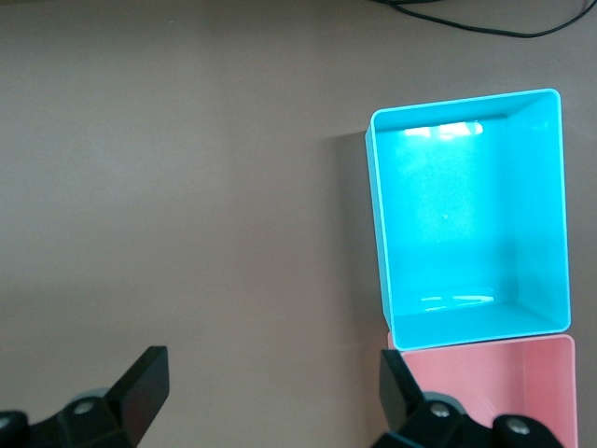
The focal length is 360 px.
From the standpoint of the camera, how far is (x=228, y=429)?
0.598m

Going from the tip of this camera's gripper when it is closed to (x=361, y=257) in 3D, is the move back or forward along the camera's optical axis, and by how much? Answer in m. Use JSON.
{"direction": "forward", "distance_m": 0.409}

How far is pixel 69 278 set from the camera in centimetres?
57.6

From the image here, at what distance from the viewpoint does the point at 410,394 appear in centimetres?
11.5

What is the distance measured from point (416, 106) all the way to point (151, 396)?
1.433 feet

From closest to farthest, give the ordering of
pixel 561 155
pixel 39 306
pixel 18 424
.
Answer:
1. pixel 18 424
2. pixel 561 155
3. pixel 39 306

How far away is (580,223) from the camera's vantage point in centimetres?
56.7

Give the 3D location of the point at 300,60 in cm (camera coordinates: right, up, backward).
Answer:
(0.0, 25.1, -54.6)

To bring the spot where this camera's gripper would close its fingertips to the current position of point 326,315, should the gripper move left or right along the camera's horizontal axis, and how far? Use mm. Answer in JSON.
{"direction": "right", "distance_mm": 53}

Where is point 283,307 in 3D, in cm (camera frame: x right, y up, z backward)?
(-2.9, -13.2, -58.0)

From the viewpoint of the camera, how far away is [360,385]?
59.2cm

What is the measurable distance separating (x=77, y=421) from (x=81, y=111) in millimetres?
579

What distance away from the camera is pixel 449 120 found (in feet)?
1.781

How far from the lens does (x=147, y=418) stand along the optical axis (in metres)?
0.130

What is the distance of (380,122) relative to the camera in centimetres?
50.3

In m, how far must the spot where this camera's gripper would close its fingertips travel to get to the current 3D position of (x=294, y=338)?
0.438

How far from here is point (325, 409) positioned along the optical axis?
0.595 metres

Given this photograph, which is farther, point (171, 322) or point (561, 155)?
point (171, 322)

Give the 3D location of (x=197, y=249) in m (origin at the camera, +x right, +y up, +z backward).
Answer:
(-0.164, -0.038, -0.572)

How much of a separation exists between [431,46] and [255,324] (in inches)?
20.14

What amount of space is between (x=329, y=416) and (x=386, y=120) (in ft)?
1.570

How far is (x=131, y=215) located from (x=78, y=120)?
0.166 meters

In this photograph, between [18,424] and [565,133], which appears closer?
[18,424]

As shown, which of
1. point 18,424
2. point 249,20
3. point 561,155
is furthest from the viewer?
point 249,20

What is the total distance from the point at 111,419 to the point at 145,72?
56.0 centimetres

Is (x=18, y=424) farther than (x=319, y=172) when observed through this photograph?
No

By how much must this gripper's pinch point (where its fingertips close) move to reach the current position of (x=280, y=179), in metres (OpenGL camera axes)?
(-0.021, 0.131, -0.398)
